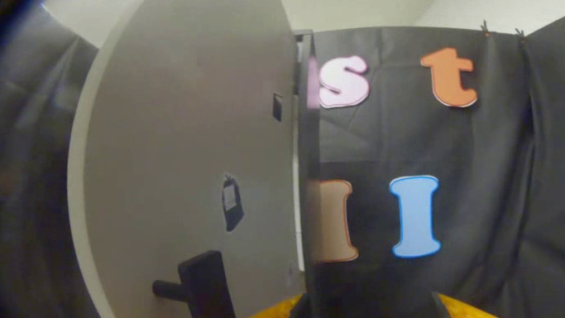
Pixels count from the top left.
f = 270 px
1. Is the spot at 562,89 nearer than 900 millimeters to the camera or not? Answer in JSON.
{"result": true}
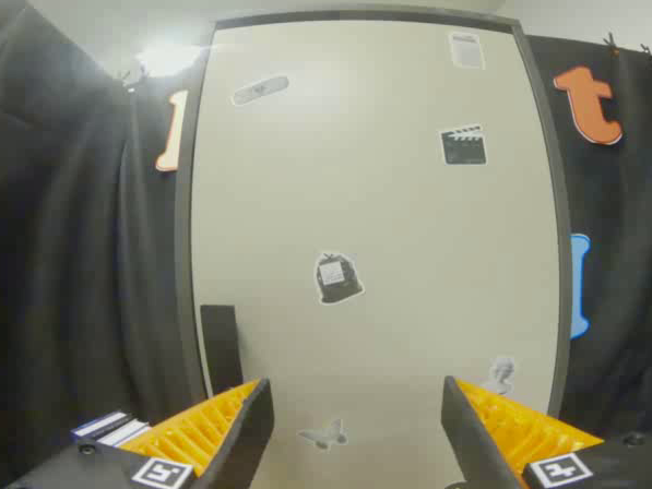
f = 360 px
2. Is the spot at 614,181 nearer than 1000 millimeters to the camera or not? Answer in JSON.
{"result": true}
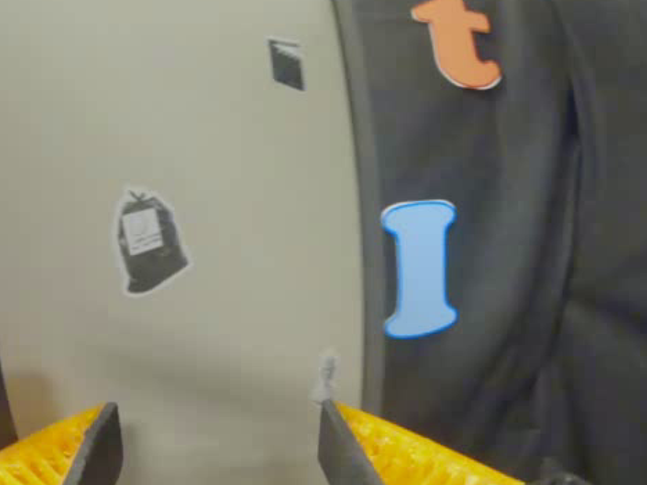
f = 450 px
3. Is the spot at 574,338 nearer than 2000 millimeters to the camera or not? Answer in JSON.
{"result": true}
